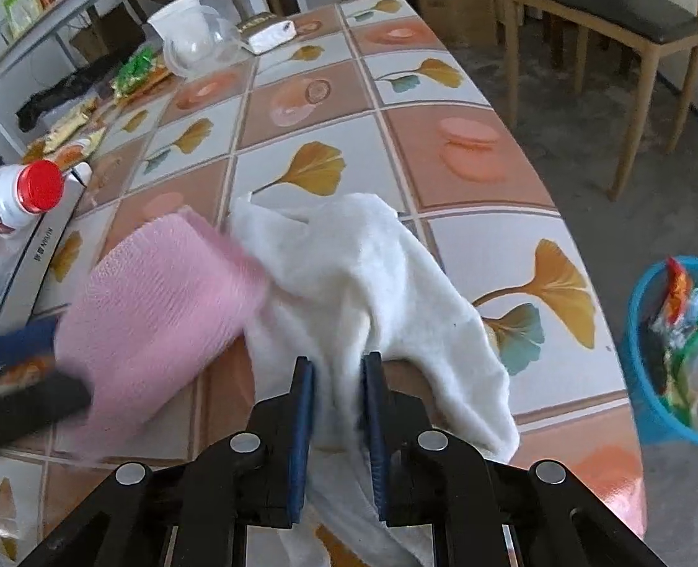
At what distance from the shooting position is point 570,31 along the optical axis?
3.207ft

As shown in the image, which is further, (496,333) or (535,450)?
(496,333)

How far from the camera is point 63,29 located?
112.1 centimetres

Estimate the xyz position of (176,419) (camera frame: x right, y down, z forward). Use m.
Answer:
(-0.069, 0.055, 0.135)

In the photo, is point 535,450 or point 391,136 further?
point 391,136

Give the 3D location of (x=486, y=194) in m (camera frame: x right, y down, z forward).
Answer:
(0.065, -0.042, 0.170)

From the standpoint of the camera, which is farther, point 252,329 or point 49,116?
point 49,116

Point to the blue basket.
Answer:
[696,351]

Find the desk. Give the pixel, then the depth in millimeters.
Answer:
[476, 143], 194 millimeters

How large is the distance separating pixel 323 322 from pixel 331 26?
37.0 cm

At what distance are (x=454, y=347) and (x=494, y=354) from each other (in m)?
0.014

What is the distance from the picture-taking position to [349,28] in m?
0.337

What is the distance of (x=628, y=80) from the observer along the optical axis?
905mm

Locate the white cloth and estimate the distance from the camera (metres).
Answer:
(364, 267), 0.123 metres

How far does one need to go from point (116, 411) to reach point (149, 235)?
0.237 feet

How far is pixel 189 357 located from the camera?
0.432ft

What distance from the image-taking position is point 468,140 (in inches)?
7.68

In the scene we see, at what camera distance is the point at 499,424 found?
4.18 inches

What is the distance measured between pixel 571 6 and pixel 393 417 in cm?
77.4

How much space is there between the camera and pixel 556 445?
103 millimetres
